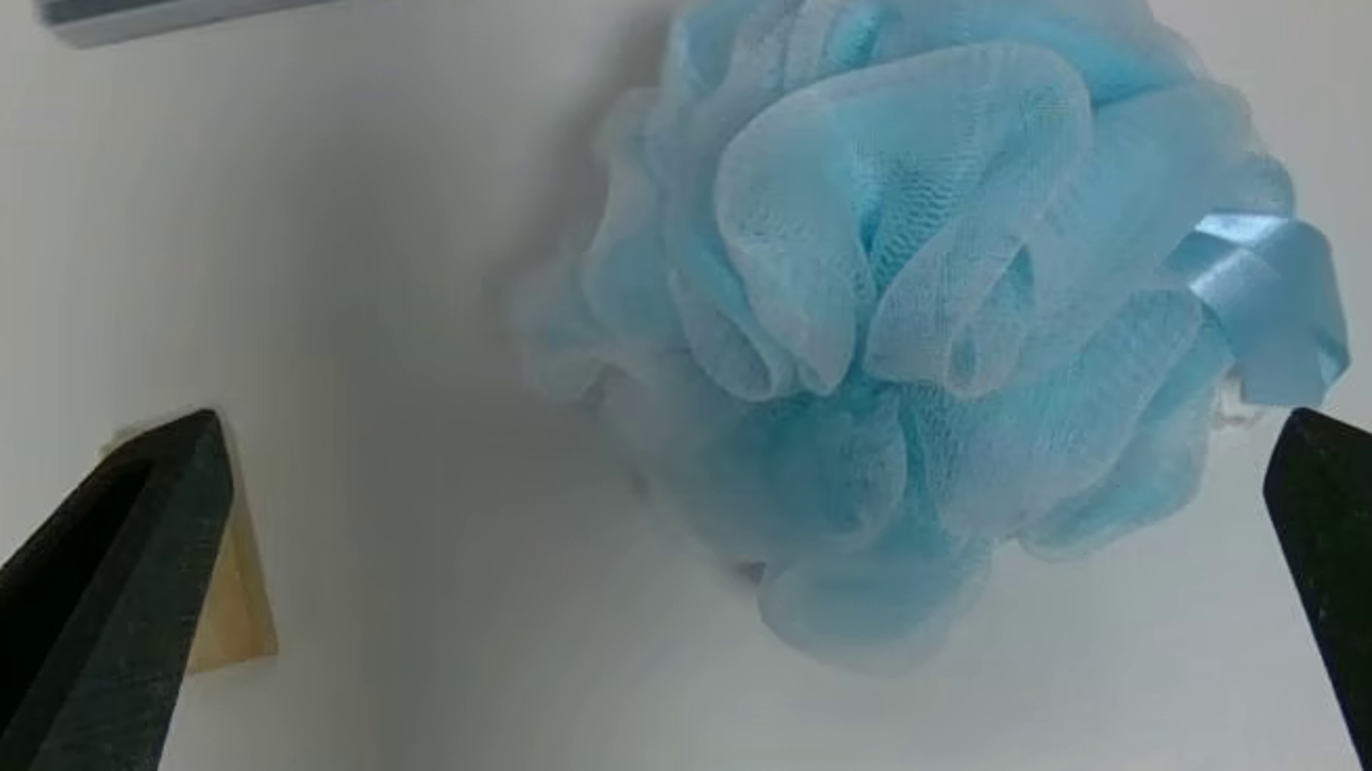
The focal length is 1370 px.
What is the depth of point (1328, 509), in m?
0.107
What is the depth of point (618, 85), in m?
0.356
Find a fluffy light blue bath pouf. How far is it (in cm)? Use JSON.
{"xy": [910, 307], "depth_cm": 22.8}
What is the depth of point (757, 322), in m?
0.237
